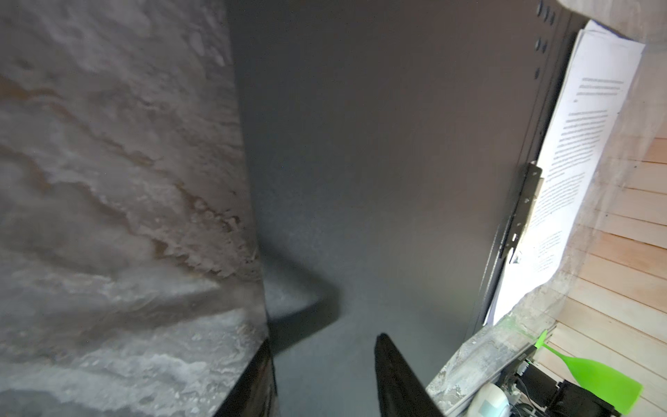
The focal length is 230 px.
<question>Tell me which way, left or right, the TCP should go for the bare cover at (379, 144).
[A] left
[B] right</question>
<answer>[B] right</answer>
<question>how far till the fingertips are even with the bare cover at (379, 144)
[A] 3.4 cm
[B] 7.1 cm</question>
<answer>[A] 3.4 cm</answer>
<question>To aim straight at the bare cover at (379, 144), how far up or down in the gripper frame should the gripper travel?
[A] up by 6.9 cm
[B] down by 6.9 cm</question>
<answer>[A] up by 6.9 cm</answer>
